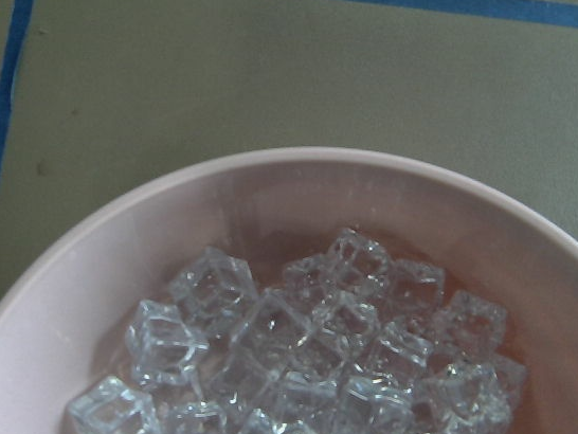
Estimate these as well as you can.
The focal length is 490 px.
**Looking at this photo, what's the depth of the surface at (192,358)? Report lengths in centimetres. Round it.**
about 18 centimetres

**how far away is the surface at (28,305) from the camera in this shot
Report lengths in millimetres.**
about 133 millimetres

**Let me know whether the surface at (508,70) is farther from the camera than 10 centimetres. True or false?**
true

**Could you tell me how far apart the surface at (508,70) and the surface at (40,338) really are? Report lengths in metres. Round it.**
about 0.22 metres

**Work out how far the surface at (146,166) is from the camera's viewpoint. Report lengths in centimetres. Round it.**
about 23 centimetres

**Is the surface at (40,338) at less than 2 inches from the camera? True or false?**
false

